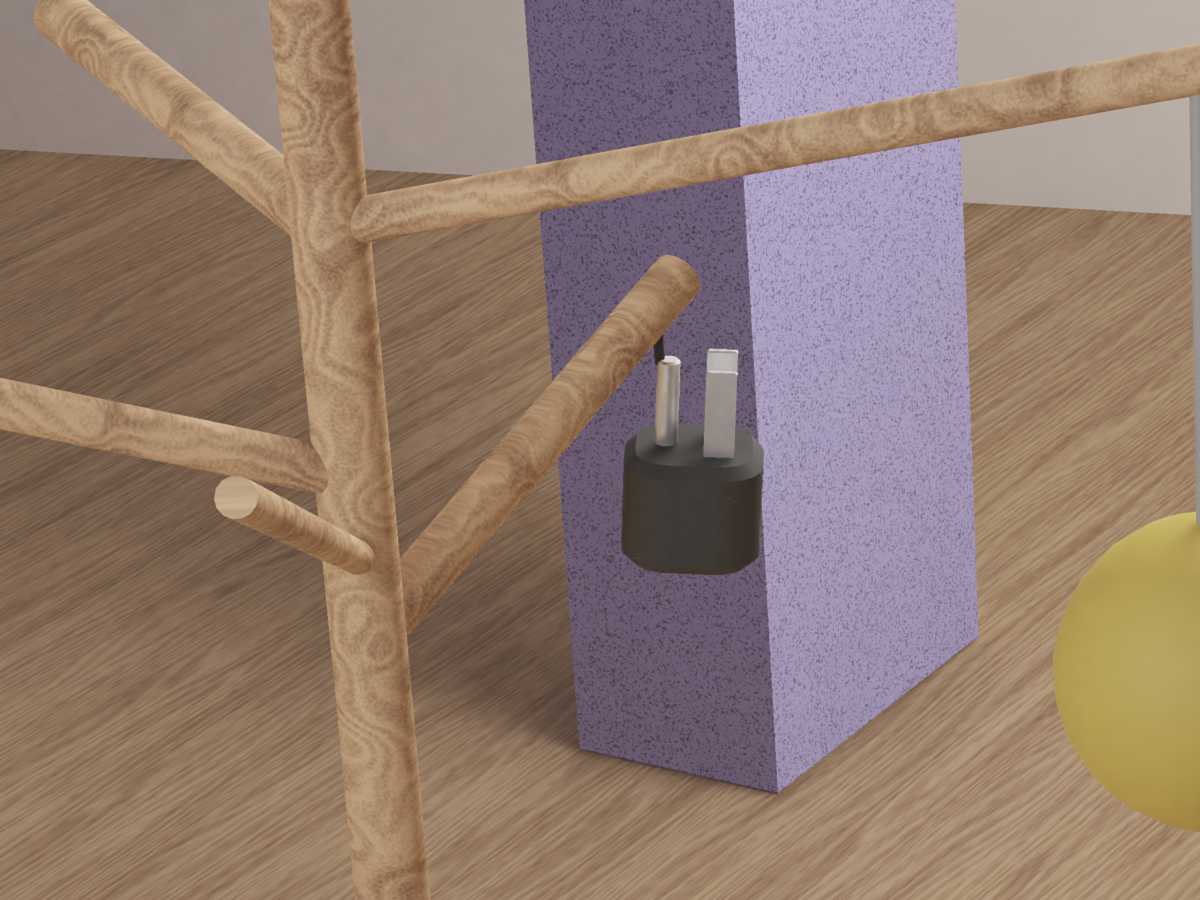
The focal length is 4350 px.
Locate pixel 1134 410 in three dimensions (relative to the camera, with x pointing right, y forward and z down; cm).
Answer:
(46.0, 374.1, -3.4)

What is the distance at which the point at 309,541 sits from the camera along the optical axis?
28.48 inches

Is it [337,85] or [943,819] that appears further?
[943,819]

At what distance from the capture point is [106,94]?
4.591 meters

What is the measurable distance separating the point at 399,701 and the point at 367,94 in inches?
144.77

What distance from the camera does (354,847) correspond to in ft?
2.771

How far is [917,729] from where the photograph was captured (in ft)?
10.436

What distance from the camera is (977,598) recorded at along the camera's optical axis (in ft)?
11.132

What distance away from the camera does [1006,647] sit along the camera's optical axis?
330.4 cm

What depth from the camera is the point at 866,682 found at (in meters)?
3.177

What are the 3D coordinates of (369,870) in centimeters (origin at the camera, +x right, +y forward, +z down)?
(-4.5, 84.4, 8.2)

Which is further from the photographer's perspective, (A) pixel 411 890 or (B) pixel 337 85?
(A) pixel 411 890

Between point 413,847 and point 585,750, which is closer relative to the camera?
point 413,847

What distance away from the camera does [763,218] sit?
295.1 cm

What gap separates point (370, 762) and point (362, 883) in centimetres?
2.7

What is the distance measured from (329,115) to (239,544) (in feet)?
9.255

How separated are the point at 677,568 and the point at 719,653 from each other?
2.185m
